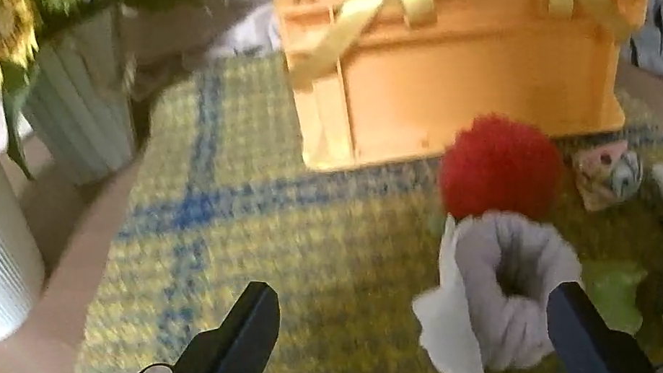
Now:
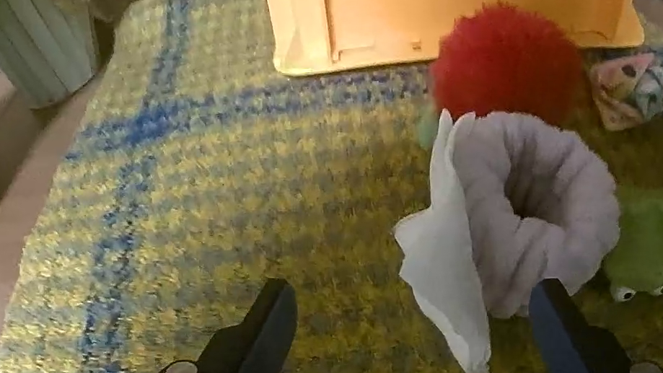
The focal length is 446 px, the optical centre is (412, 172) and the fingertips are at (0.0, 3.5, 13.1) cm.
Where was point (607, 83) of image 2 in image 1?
[587, 170]
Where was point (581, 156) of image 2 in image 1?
[556, 245]
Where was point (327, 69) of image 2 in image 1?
[349, 164]
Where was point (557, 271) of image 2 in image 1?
[534, 335]
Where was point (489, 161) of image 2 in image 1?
[484, 254]
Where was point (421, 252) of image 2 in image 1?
[433, 322]
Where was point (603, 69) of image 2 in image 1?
[584, 158]
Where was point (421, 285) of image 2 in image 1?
[434, 347]
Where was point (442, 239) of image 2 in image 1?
[449, 312]
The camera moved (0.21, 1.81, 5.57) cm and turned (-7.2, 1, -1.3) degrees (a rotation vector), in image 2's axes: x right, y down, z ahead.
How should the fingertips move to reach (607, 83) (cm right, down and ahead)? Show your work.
Same point in image 1: (587, 170)
Lens distortion: too large to triangulate
Depth ≈ 25.7 cm
Right of the camera ≈ 12.3 cm
Down from the camera ≈ -5.6 cm
From the fingertips = (right, down, depth) - fingertips = (12.3, -5.6, 25.7) - (0.0, 3.5, 13.1) = (12.3, -9.1, 12.6) cm
Would closing now pinch that exact spot? no
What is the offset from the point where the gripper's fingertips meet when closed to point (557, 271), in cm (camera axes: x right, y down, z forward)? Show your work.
Same point in image 1: (534, 335)
Lens distortion: too large to triangulate
Depth ≈ 14.2 cm
Right of the camera ≈ 4.9 cm
Down from the camera ≈ 3.3 cm
From the fingertips = (right, down, depth) - fingertips = (4.9, 3.3, 14.2) - (0.0, 3.5, 13.1) = (4.9, -0.2, 1.1) cm
Would closing now pinch that exact spot? maybe
